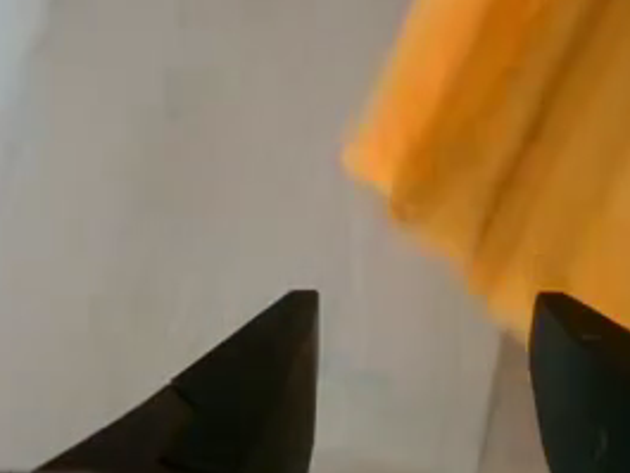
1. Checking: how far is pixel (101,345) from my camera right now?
approx. 19.7 centimetres
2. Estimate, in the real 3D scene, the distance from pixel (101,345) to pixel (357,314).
approx. 6.8 centimetres
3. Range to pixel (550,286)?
approx. 15.9 centimetres
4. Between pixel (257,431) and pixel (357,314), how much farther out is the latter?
approx. 10.6 centimetres
